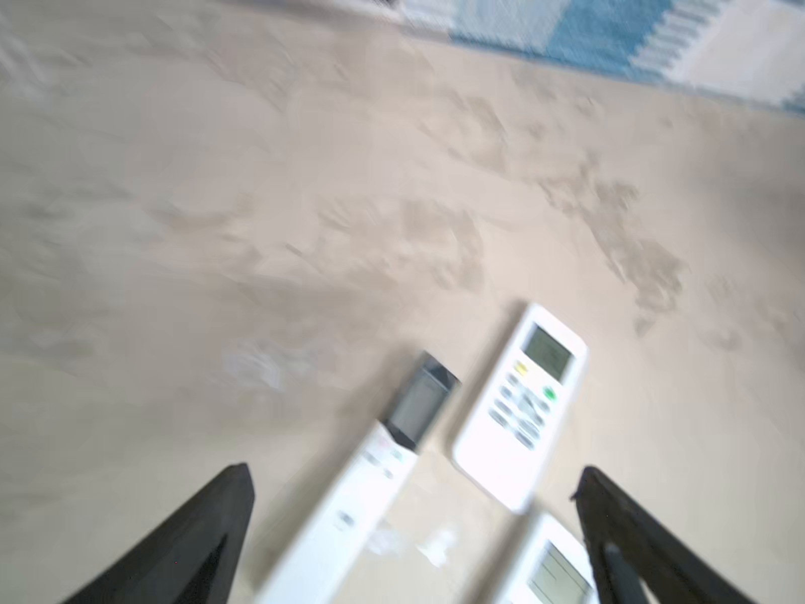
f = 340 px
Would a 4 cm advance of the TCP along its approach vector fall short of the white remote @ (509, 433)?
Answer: yes
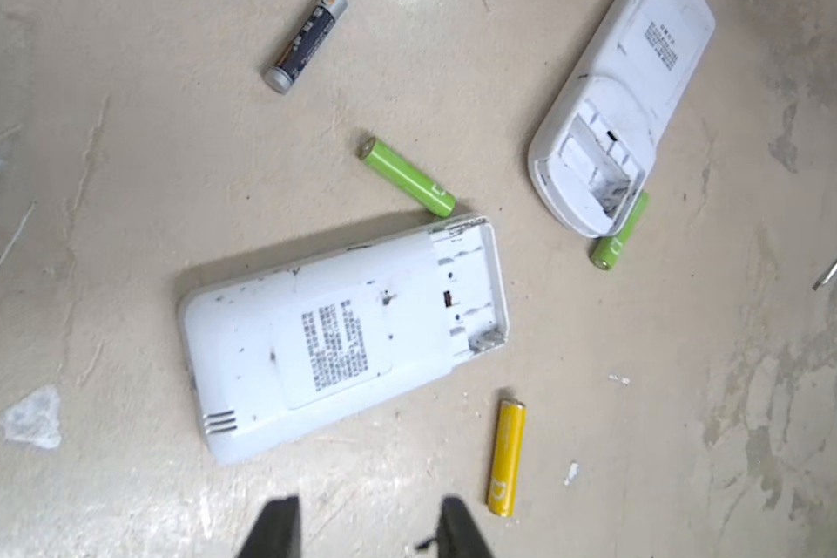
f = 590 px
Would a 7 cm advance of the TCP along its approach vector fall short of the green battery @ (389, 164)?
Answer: yes
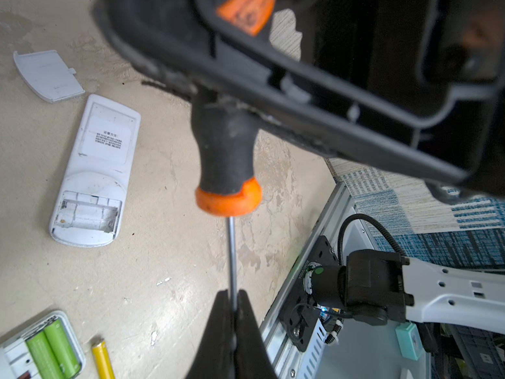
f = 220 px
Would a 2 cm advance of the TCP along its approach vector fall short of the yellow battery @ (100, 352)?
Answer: yes
